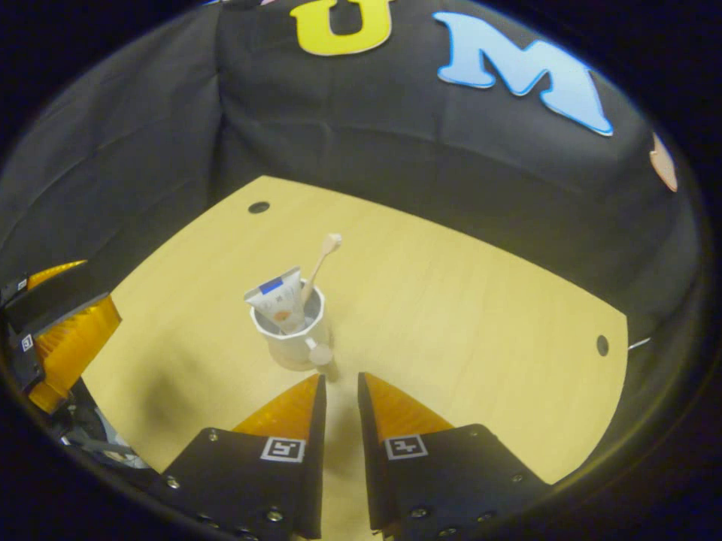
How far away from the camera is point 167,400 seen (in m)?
0.213

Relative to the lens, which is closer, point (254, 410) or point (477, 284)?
point (254, 410)

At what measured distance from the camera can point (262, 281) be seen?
377 mm

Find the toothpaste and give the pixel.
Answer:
[277, 303]

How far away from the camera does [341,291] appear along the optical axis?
37.2 cm

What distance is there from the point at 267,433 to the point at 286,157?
0.769 meters

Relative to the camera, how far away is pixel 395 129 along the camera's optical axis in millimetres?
445

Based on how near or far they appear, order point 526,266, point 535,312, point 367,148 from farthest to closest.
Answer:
point 367,148 → point 526,266 → point 535,312

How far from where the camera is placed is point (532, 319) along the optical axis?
33.8 cm

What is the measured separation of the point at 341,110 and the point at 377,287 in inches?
18.96

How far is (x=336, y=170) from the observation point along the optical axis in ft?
1.968

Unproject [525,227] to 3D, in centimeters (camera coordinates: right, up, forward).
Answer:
(36.6, 11.0, 43.5)

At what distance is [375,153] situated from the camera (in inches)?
20.17

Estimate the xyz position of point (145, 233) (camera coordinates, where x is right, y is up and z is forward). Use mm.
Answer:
(-859, 181, 666)

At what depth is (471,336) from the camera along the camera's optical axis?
1.053 ft

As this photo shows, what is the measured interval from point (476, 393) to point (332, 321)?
0.776 feet

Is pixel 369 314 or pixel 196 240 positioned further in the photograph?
pixel 196 240

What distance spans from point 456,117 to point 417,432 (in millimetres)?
535
